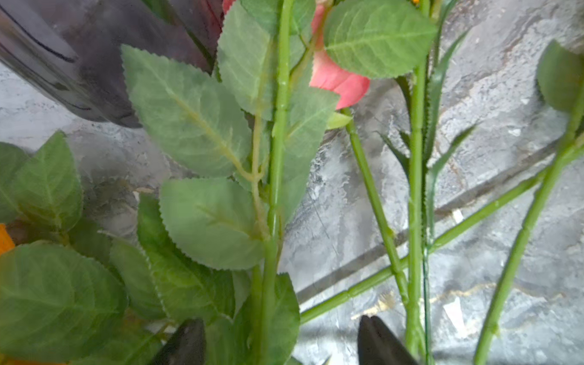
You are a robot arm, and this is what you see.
Input: What's the distance to pixel [392, 225] from the camera position?
Output: 164 millimetres
Input: What's the distance to pixel [570, 92] from the camera position?
Output: 166 millimetres
Input: What's the distance to pixel [372, 147] from the camera position?
Output: 165 millimetres
Input: What's the distance to pixel [25, 204] from the camera position?
Output: 135 millimetres
Input: What's the distance to pixel [386, 352] from the camera position?
Output: 78 millimetres
Input: What's the distance to pixel [441, 132] from the camera position?
Output: 168 millimetres
Input: distance pixel [95, 210] and pixel [392, 225]
Output: 163 millimetres
Input: Pixel [95, 210] — depth?
Output: 154 millimetres
